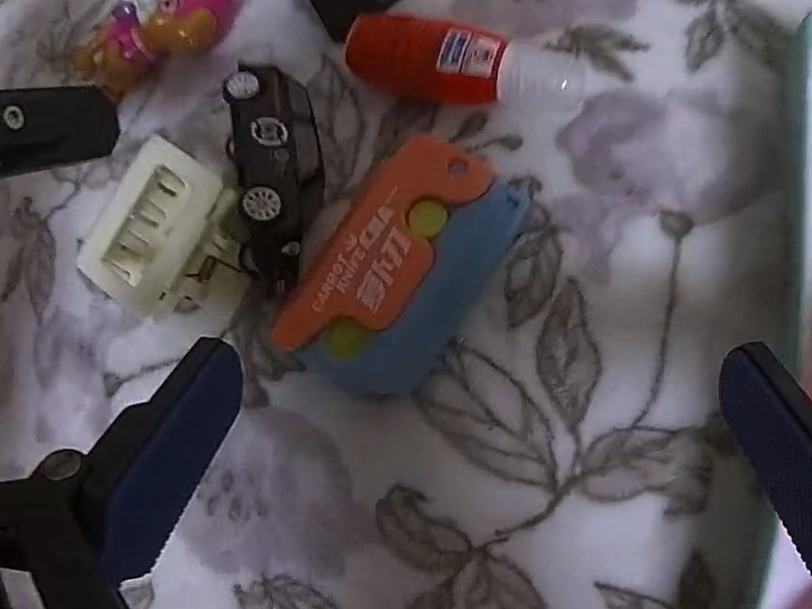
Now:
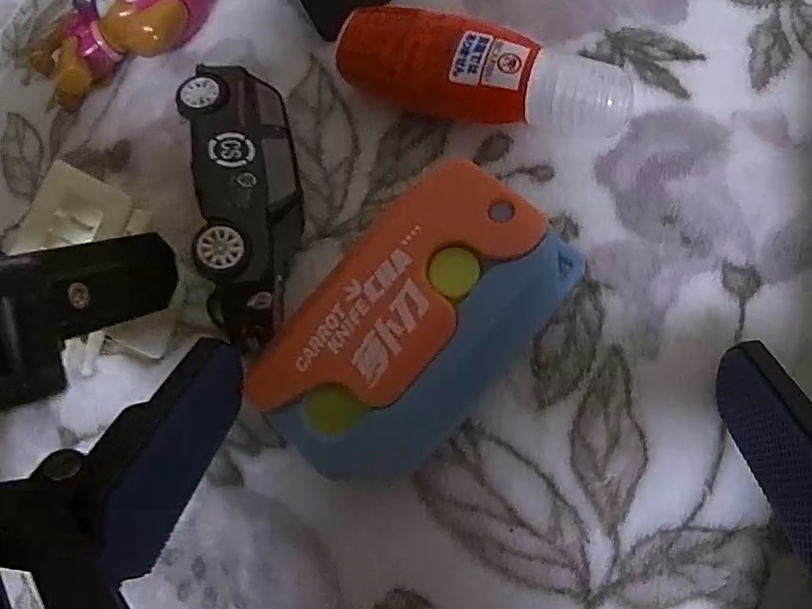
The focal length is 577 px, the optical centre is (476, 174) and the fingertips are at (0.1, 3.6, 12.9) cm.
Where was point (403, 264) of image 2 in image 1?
[387, 217]
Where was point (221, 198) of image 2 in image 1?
[262, 169]
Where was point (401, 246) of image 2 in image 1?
[385, 203]
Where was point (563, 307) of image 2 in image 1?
[528, 246]
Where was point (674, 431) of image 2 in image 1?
[622, 346]
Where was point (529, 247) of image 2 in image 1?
[480, 193]
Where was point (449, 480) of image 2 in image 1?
[439, 388]
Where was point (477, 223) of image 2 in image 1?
[440, 178]
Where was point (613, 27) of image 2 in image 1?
[572, 25]
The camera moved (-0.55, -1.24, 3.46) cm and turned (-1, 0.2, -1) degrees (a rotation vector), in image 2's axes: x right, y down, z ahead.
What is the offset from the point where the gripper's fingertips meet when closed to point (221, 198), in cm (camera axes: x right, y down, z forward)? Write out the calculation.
Same point in image 1: (262, 169)
Lens distortion: too large to triangulate
Depth ≈ 11.8 cm
Right of the camera ≈ -5.6 cm
Down from the camera ≈ 0.5 cm
Offset = (right, down, depth) − fingertips = (-5.6, 0.5, 11.8) − (0.1, 3.6, 12.9) = (-5.7, -3.1, -1.1) cm
Is that point where the fingertips would close? no
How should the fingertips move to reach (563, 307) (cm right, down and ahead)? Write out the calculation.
Same point in image 1: (528, 246)
Lens distortion: small
With the camera's turn undone = (528, 246) rotated by (1, -0.2, 1) degrees = (525, 237)
Parallax in y = 237 − 307 = -70 px
Pixels from centre = 237 − 174 = 63 px
Depth = (focal length × move down − pixels from centre × move ahead) / parallax = (577 × (-1.24) − 63 × 3.46) / (-70) = (-715.48 − 217.98) / (-70) = -933.46 / (-70) = 13.3 cm
Right of the camera ≈ 2.1 cm
Down from the camera ≈ 3.2 cm
Offset = (right, down, depth) − fingertips = (2.1, 3.2, 13.3) − (0.1, 3.6, 12.9) = (2.0, -0.4, 0.4) cm
Is that point where the fingertips would close? yes
